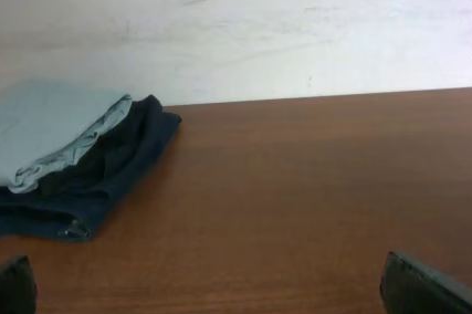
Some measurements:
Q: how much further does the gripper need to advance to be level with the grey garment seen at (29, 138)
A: around 30.2 centimetres
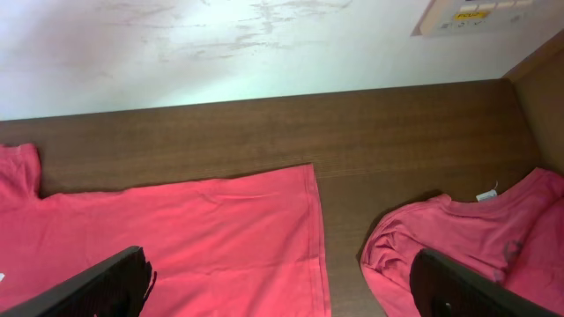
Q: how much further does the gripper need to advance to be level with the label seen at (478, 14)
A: around 29.6 centimetres
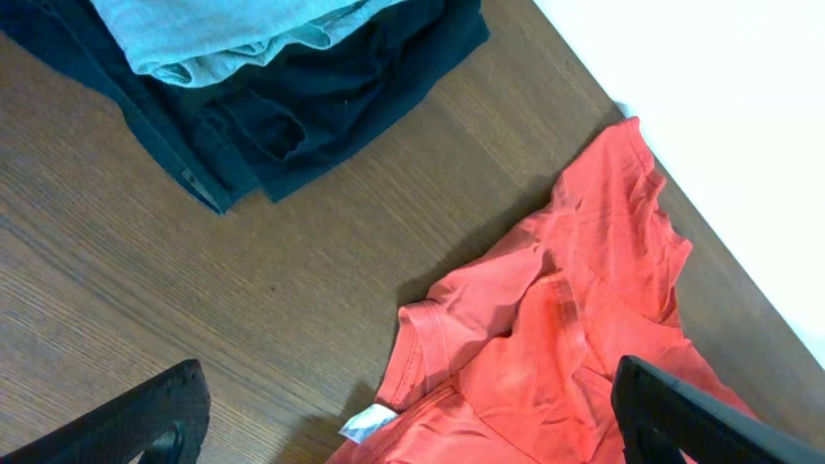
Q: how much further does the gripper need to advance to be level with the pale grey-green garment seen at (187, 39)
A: around 16.9 centimetres
